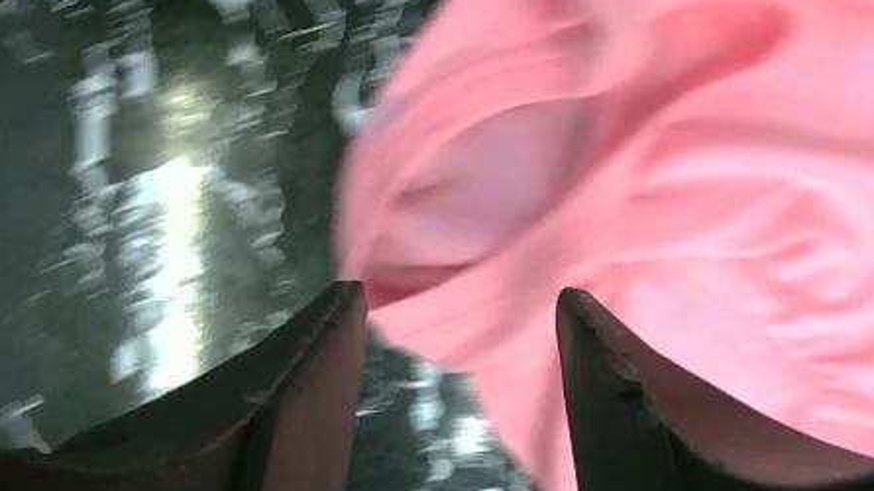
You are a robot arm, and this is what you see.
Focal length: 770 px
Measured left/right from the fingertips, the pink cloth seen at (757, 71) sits 109 millimetres right.
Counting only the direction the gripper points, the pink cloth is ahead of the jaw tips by 145 millimetres.
